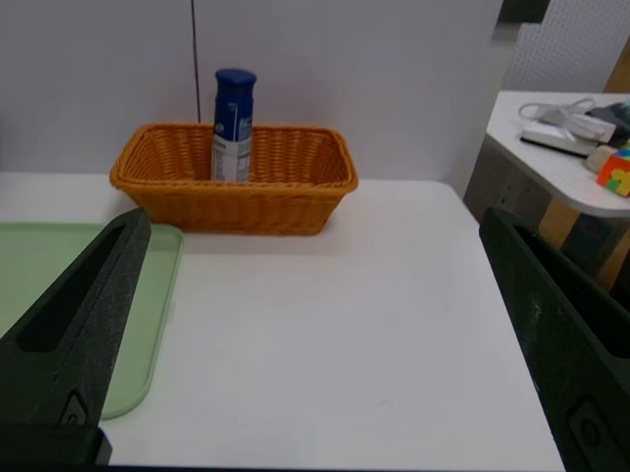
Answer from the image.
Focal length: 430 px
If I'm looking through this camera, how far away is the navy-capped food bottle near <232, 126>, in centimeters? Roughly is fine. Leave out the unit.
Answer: 51
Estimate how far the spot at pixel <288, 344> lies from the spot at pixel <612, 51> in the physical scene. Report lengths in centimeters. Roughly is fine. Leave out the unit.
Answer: 146
